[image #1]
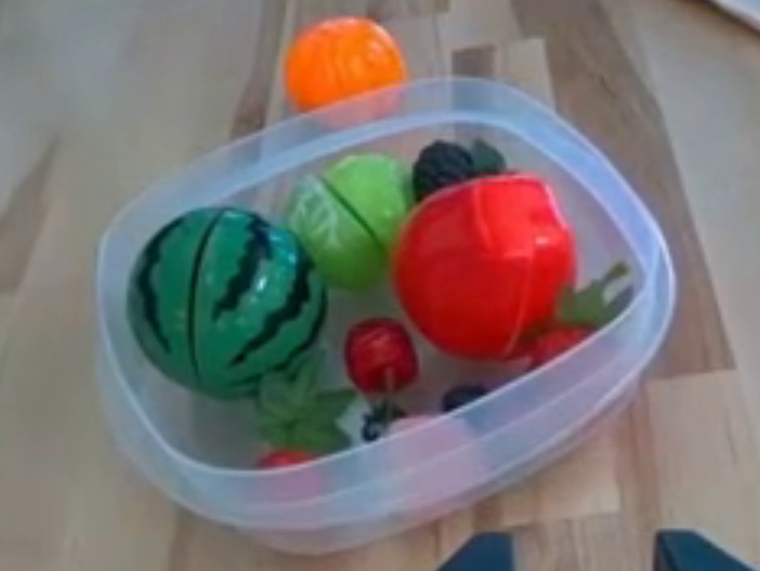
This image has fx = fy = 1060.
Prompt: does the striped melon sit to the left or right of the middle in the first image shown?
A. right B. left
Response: B. left

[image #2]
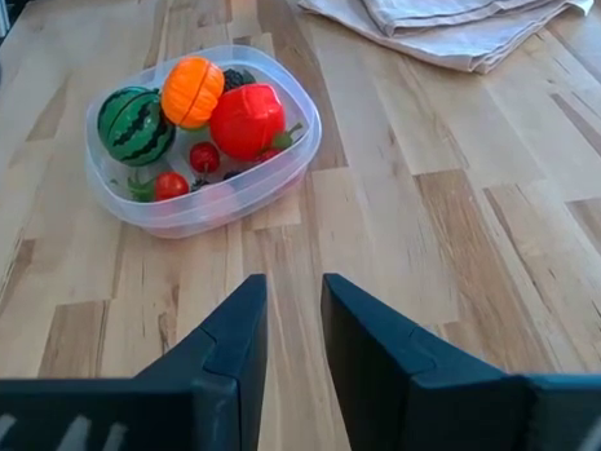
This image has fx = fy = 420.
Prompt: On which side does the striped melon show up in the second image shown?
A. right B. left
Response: B. left

